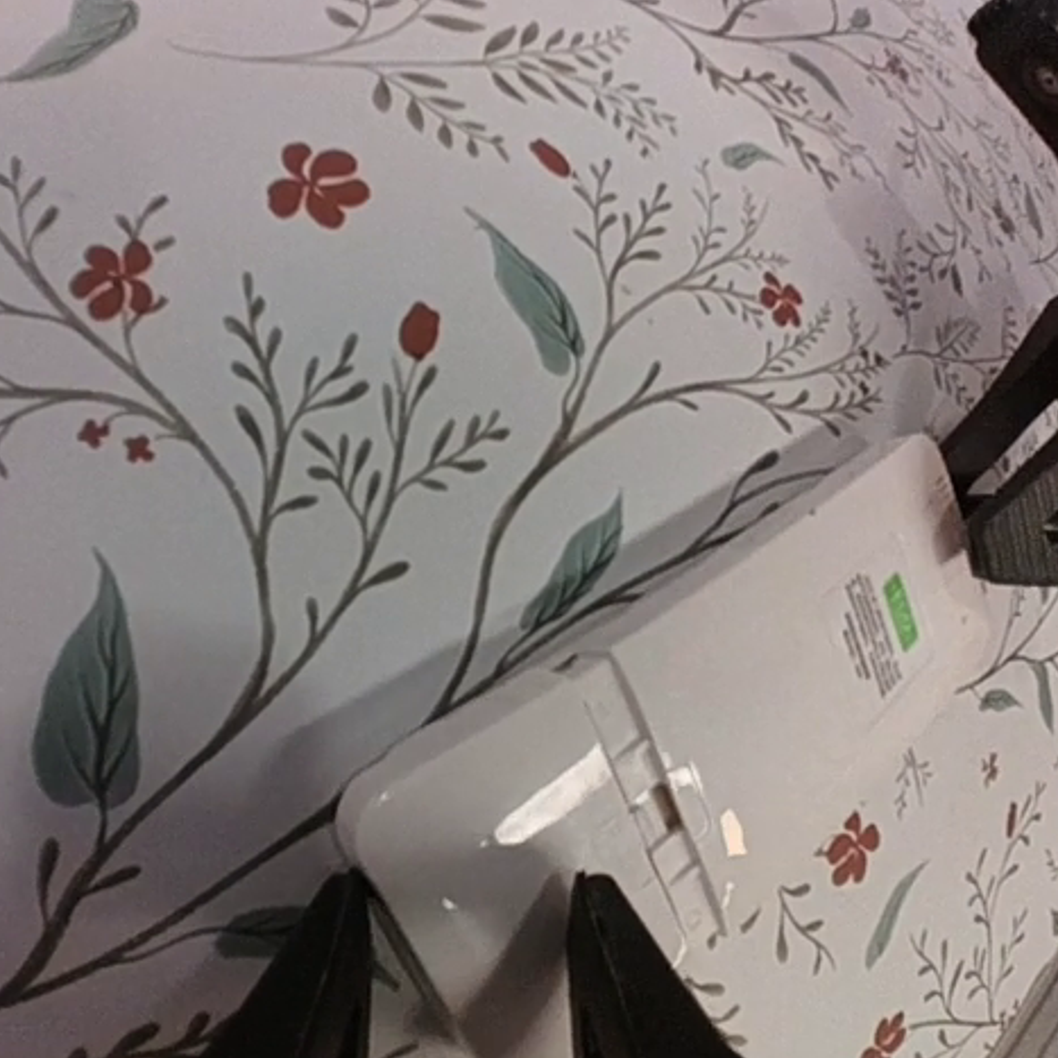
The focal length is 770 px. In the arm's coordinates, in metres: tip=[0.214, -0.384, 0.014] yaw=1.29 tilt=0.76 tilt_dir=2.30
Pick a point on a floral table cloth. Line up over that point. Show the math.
Floral table cloth: pixel (252, 356)
Where the gripper would land: (471, 914)
Gap right in the picture ≈ -0.029 m
Gap up in the picture ≈ 0.076 m
Picture right, in the arm's axes = (cos(yaw), sin(yaw)) = (cos(1.29), sin(1.29)) = (0.277, 0.961)
Picture up, in the arm's axes = (-sin(yaw), cos(yaw)) = (-0.961, 0.277)
Move = gap right * picture right + gap up * picture up = -0.029 * (0.277, 0.961) + 0.076 * (-0.961, 0.277) = (-0.081, -0.007) m
Goal = tip + move = (0.214, -0.384) + (-0.081, -0.007) = (0.133, -0.391) m
Distance to move = sqrt((-0.081)^2 + (-0.007)^2) = 0.081 m
Lined up before the move (within 0.02 m)? 0.081 >= 0.02, so no
